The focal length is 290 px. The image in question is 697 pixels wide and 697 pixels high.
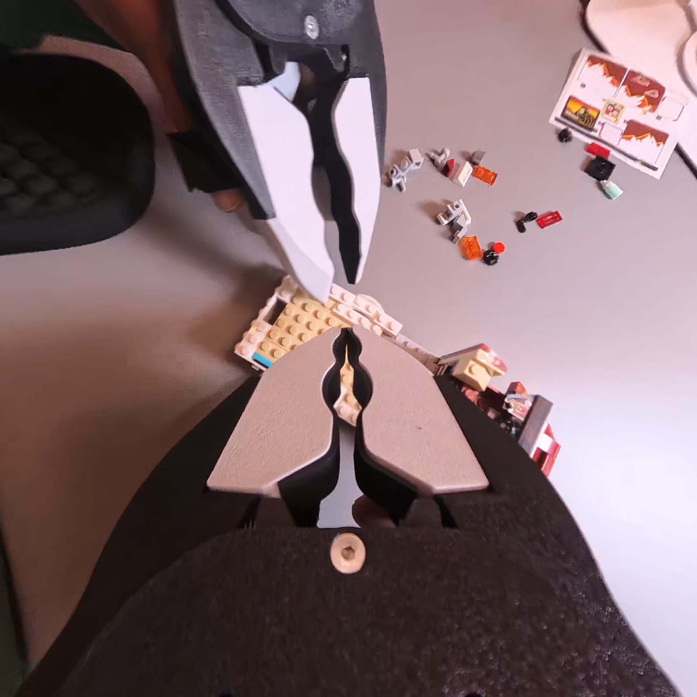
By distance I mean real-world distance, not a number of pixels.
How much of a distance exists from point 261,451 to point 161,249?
0.18 metres

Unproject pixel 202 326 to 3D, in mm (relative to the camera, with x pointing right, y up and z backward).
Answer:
(-92, 14, -185)

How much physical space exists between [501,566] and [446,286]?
0.18 metres

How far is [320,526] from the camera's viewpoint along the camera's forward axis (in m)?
0.17

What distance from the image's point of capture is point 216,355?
0.18m

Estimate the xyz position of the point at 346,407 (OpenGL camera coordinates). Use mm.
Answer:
(-1, -33, -165)

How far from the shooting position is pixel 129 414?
174mm

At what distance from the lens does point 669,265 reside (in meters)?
0.22

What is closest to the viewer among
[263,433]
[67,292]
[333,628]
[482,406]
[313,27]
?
[333,628]

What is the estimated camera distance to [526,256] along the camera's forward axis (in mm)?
212

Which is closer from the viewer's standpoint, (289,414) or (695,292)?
(289,414)

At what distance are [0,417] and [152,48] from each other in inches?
8.10

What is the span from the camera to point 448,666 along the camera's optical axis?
3.9 cm

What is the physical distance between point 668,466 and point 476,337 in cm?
15.4

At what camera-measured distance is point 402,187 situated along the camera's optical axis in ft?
0.69

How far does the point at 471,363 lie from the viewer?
138mm

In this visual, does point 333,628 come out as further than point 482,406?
No

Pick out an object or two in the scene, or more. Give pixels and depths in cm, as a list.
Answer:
- sticker sheet (618, 113): 23.6 cm
- lego model (301, 331): 17.0 cm
